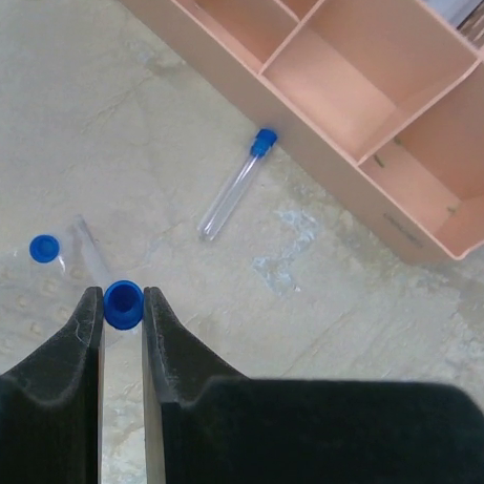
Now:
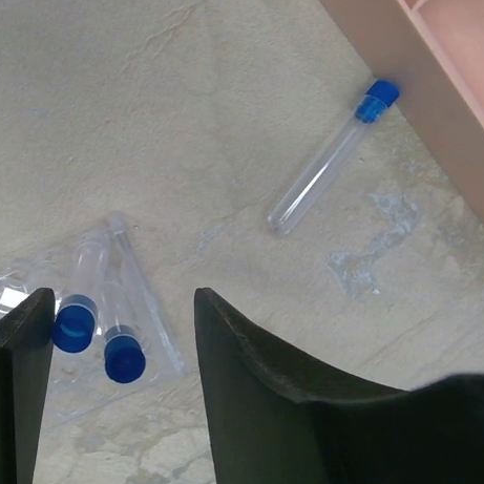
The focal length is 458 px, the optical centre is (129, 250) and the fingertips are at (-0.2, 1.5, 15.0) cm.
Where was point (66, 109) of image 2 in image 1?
[43, 159]
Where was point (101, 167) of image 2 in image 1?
[68, 196]
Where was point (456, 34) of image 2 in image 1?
[298, 92]
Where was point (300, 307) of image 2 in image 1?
[236, 303]
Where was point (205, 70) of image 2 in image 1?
[139, 130]
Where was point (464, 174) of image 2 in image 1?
[339, 188]
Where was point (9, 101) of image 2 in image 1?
[4, 155]
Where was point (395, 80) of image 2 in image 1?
[272, 128]
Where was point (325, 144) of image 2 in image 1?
[232, 175]
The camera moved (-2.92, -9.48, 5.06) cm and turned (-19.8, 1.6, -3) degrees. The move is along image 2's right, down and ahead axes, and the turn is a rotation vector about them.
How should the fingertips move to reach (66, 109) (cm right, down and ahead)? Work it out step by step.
Same point in image 1: (43, 159)
Lens distortion: small
Without the rotation = (43, 159) rotated by (19.8, -1.6, 3) degrees = (26, -33)
Parallax in y = -33 - 109 = -142 px
Pixels from centre = -33 - 250 = -283 px
Depth = (focal length × move down - pixels from centre × move ahead) / parallax = (458 × (-9.48) - (-283) × 5.06) / (-142) = (-4341.84 - (-1431.98)) / (-142) = -2909.86 / (-142) = 20.5 cm
Right of the camera = (x - centre x) × depth / focal length = (66 - 129) × 20.5 / 458 = -2.8 cm
Down from the camera = (y - centre y) × depth / focal length = (109 - 250) × 20.5 / 458 = -6.3 cm
From the fingertips = (right, down, depth) - fingertips = (-2.8, -6.3, 20.5) - (-0.2, 1.5, 15.0) = (-2.6, -7.8, 5.5) cm
Would closing now pinch that exact spot? no
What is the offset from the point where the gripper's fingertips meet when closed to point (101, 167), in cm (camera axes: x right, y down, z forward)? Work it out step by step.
Same point in image 1: (68, 196)
Lens distortion: small
Without the rotation = (68, 196) rotated by (19.8, -1.6, 3) degrees = (55, 17)
Parallax in y = 17 - 167 = -150 px
Pixels from centre = 17 - 250 = -233 px
Depth = (focal length × move down - pixels from centre × move ahead) / parallax = (458 × (-9.48) - (-233) × 5.06) / (-150) = (-4341.84 - (-1178.98)) / (-150) = -3162.86 / (-150) = 21.1 cm
Right of the camera = (x - centre x) × depth / focal length = (101 - 129) × 21.1 / 458 = -1.3 cm
Down from the camera = (y - centre y) × depth / focal length = (167 - 250) × 21.1 / 458 = -3.8 cm
From the fingertips = (right, down, depth) - fingertips = (-1.3, -3.8, 21.1) - (-0.2, 1.5, 15.0) = (-1.1, -5.3, 6.1) cm
Would closing now pinch that exact spot? no
